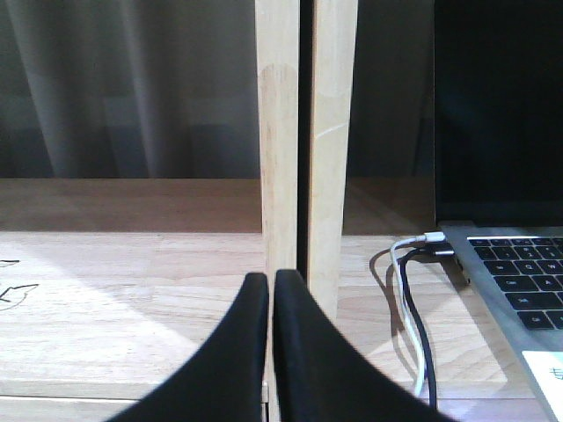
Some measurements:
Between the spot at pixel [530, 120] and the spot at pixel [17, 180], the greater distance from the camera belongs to the spot at pixel [17, 180].
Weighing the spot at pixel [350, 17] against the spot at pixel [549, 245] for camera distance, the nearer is the spot at pixel [350, 17].
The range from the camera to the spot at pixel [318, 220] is 228 mm.
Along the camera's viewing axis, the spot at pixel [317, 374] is 71 mm out.
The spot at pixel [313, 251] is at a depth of 237 mm.
